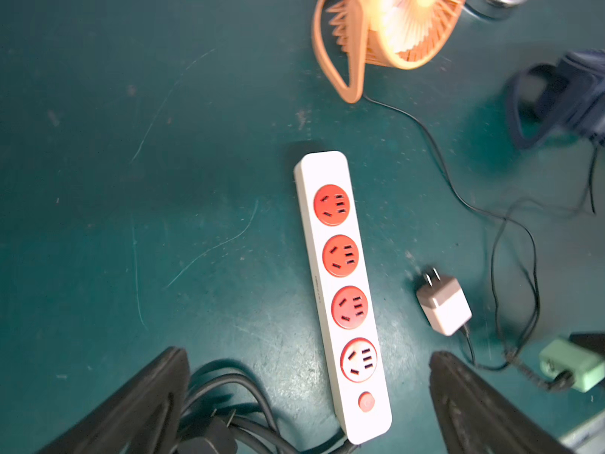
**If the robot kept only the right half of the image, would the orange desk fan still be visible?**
yes

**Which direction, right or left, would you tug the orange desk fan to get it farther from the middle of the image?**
right

